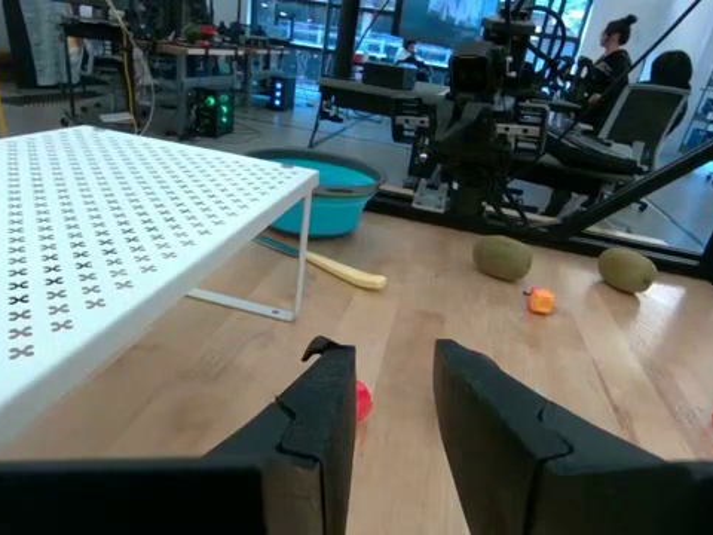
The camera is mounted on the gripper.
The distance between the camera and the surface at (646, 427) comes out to 371 mm.
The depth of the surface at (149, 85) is 4255 mm.
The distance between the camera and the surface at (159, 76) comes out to 4349 mm.
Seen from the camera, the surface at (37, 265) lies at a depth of 184 mm.
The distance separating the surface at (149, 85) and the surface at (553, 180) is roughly 4175 mm.
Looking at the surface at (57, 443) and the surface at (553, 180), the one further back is the surface at (553, 180).
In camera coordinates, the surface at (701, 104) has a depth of 4536 mm.
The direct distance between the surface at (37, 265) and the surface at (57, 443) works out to 145 mm.
